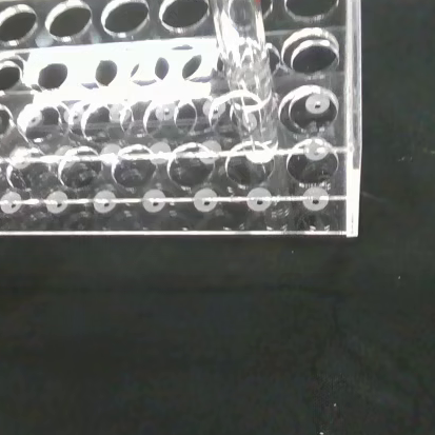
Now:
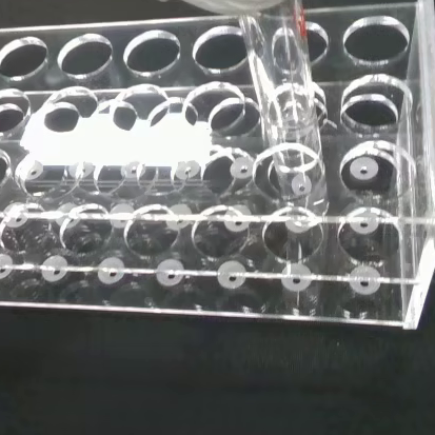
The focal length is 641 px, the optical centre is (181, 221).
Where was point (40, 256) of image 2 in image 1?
[44, 192]
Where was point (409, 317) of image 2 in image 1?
[349, 227]
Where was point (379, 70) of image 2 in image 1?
[316, 23]
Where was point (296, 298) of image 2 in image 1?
[261, 217]
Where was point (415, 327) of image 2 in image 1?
[356, 234]
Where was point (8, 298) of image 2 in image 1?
[20, 229]
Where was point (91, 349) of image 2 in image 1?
[92, 267]
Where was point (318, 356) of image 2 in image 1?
[277, 262]
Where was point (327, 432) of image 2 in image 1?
[283, 321]
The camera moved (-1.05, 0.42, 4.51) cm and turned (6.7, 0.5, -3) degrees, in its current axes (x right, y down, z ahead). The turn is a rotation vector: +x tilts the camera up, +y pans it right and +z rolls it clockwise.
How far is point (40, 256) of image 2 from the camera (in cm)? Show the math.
Match in image 1: (44, 192)
Lens distortion: small
With the camera's turn undone = (44, 192) rotated by (-6.7, -0.5, 3) degrees = (38, 260)
Disparity in y = 260 − 256 = 4 px, too small to triangulate
Estimated depth ≈ 23.4 cm
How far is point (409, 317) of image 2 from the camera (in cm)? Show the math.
Match in image 1: (349, 227)
Lens distortion: small
With the camera's turn undone = (349, 227) rotated by (-6.7, -0.5, 3) degrees = (342, 311)
Disparity in x = 342 − 409 = -67 px
Pixels from centre = 342 − 181 = 161 px
Depth = (focal length × move right − pixels from centre × move ahead) / disparity = (641 × (-1.05) − 161 × 4.51) / (-67) = (-673.05 − 726.11) / (-67) = -1399.16 / (-67) = 20.9 cm
